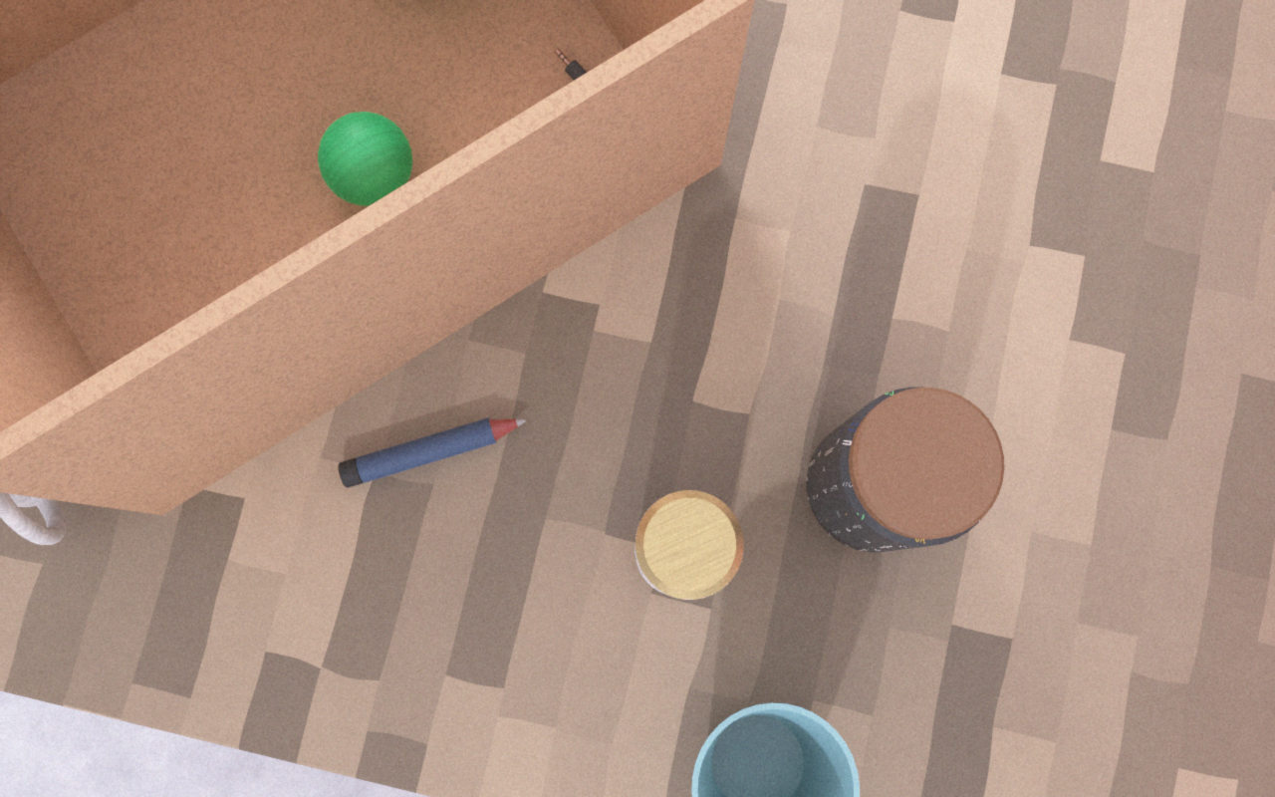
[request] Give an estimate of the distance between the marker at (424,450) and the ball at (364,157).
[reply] 173 millimetres.
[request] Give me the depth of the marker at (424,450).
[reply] 708 millimetres.
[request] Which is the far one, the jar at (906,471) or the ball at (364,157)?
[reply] The ball.
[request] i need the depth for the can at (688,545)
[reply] 583 millimetres.
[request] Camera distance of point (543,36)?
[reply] 761 millimetres.
